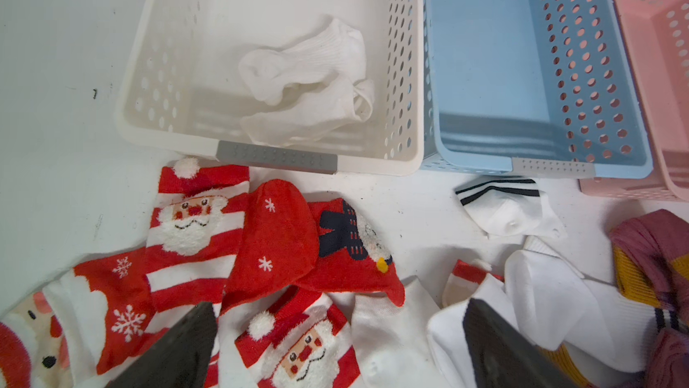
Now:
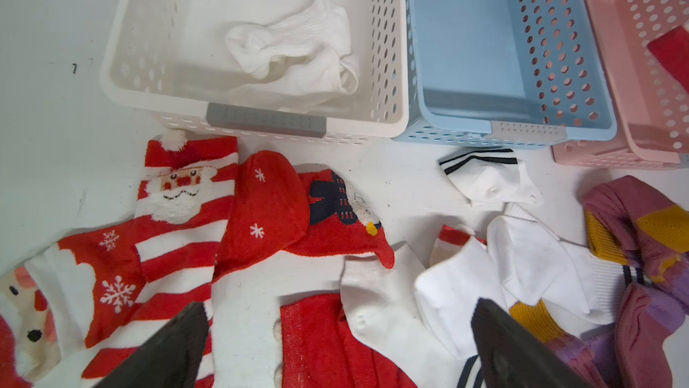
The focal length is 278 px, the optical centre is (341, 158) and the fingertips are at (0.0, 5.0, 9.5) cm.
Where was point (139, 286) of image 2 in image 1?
[149, 316]
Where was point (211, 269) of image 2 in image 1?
[218, 303]
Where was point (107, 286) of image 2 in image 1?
[118, 315]
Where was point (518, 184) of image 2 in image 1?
[540, 218]
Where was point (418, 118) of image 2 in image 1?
[434, 153]
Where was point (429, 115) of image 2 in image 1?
[445, 152]
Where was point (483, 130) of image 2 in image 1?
[504, 168]
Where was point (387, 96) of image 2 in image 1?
[402, 128]
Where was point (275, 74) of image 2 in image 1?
[289, 99]
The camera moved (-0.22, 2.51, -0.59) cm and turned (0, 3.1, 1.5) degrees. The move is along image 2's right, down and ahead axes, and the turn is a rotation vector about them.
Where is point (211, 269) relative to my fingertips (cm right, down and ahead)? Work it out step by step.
Match in image 1: (218, 303)
Lens distortion: small
Corrected for the turn = (218, 303) rotated by (0, -3.1, -1.5) degrees = (204, 310)
Shift in y = 310 - 269 = 41 px
Pixels from centre = 310 - 158 = 152 px
Depth = (focal length * move down - pixels from centre * move ahead) / shift = (278 * 2.51 - 152 * (-0.59)) / 41 = (697.78 - (-89.68)) / 41 = 787.46 / 41 = 19.2 cm
Right of the camera: about -9.0 cm
Down from the camera: about 7.2 cm
Offset = (right, down, depth) - fingertips = (-9.0, 7.2, 19.2) - (0.0, 5.0, 9.5) = (-9.0, 2.2, 9.7) cm
Between the fingers? no
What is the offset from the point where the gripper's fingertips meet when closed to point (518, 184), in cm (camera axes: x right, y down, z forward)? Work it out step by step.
Match in image 1: (540, 218)
Lens distortion: small, but non-square pixels can throw off triangulation
Depth: about 28.4 cm
Right of the camera: about 18.1 cm
Down from the camera: about 2.5 cm
Offset = (right, down, depth) - fingertips = (18.1, 2.5, 28.4) - (0.0, 5.0, 9.5) = (18.1, -2.5, 18.9) cm
Between the fingers? no
